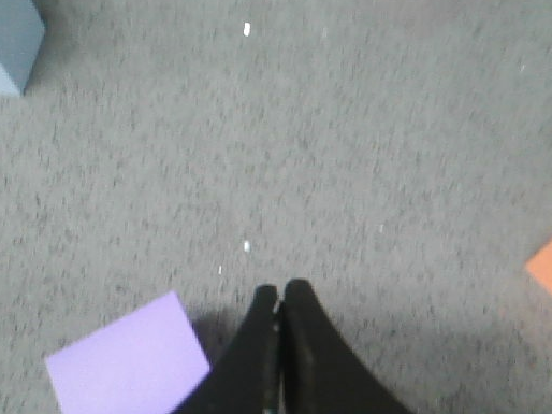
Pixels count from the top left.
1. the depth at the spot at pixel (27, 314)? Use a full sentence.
The depth of the spot at pixel (27, 314) is 30.4 centimetres.
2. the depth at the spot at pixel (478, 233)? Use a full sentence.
The depth of the spot at pixel (478, 233) is 32.7 centimetres.
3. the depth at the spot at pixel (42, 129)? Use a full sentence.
The depth of the spot at pixel (42, 129) is 35.5 centimetres.
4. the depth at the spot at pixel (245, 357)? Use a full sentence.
The depth of the spot at pixel (245, 357) is 8.6 centimetres.
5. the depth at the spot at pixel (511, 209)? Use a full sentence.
The depth of the spot at pixel (511, 209) is 33.5 centimetres.
